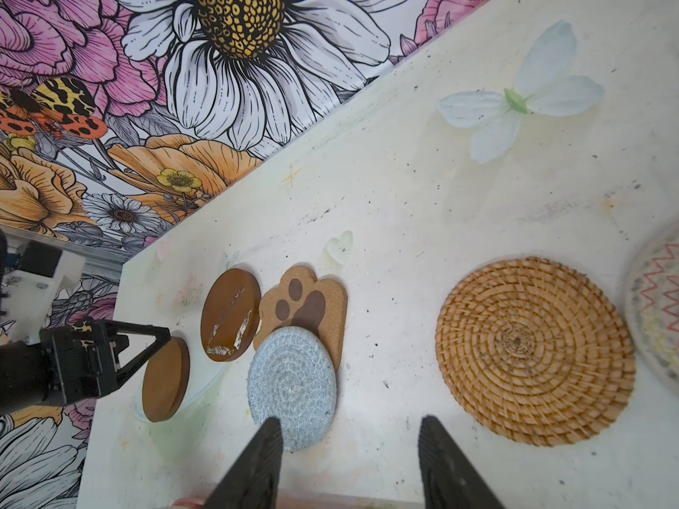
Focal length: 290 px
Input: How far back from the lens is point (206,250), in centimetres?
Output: 45.7 centimetres
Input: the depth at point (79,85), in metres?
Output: 0.346 metres
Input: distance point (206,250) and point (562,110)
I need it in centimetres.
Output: 45.7 centimetres
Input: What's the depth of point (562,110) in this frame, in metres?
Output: 0.206 metres
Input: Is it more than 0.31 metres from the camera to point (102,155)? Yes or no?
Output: yes
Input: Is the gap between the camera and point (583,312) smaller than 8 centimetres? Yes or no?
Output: no
